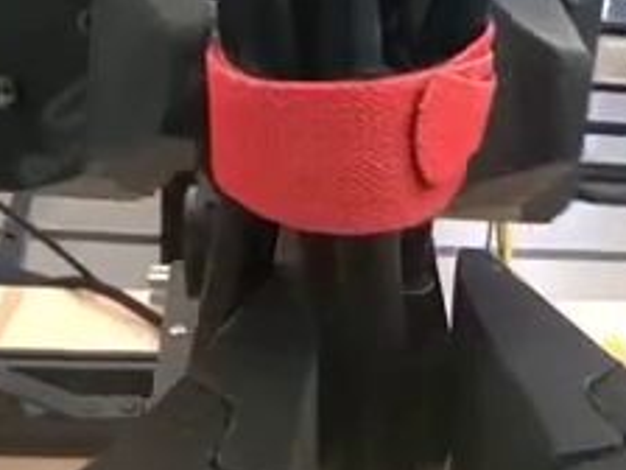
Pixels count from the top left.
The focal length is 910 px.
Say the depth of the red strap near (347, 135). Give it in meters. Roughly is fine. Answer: 0.08 meters
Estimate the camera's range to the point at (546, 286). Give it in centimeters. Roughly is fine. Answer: 259 centimeters
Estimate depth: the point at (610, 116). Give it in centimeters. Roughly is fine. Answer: 19 centimeters
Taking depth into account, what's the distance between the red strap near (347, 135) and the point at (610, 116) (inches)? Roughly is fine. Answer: 5 inches
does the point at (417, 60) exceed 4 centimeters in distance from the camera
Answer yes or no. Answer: yes
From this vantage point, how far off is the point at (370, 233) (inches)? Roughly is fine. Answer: 3 inches
